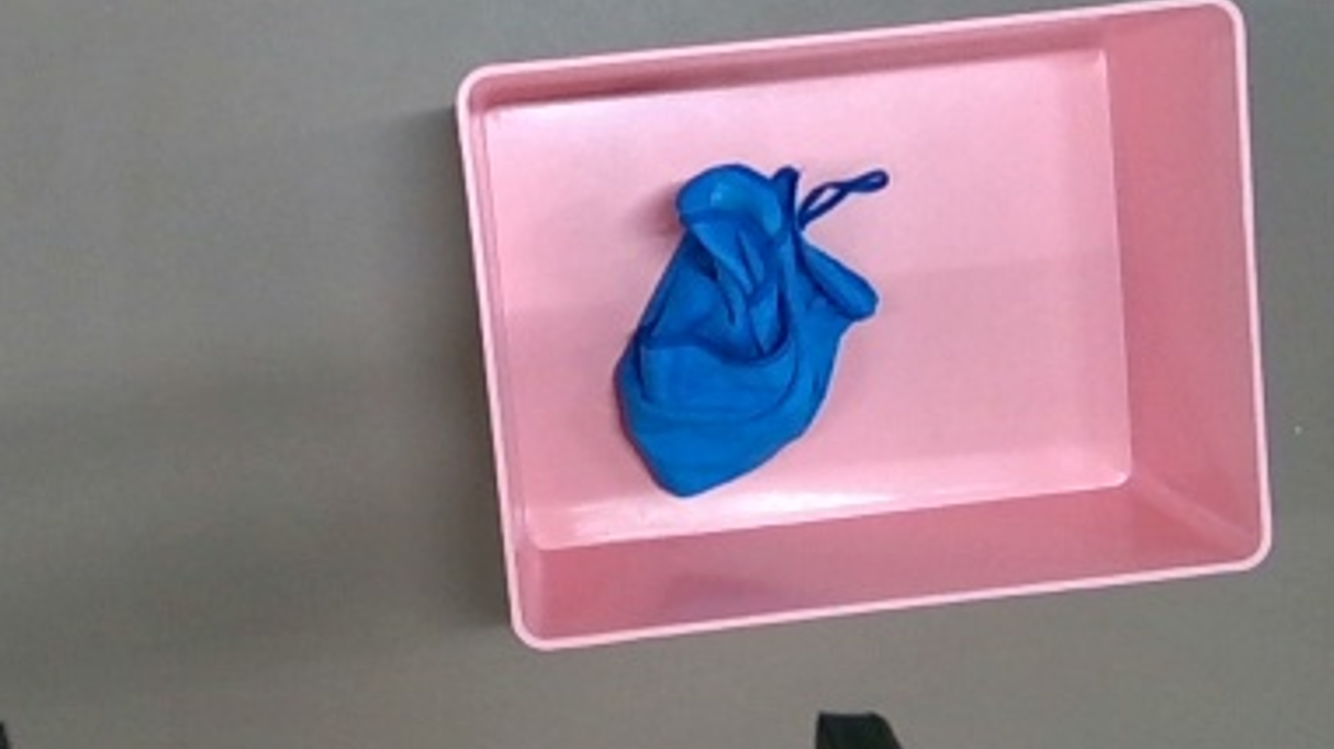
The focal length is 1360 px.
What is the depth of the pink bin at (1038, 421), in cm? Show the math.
True size ≈ 33.2 cm
Opposite edges: (489, 359), (1256, 286)
Apparent size = √((1256 - 489)² + (359 - 286)²) = 770 px
Depth = focal length · true size / apparent size = 1360 · 33.2 / 770 = 58.6 cm
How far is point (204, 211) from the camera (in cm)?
63.2
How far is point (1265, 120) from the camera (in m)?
0.64
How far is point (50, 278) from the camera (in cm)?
63.4
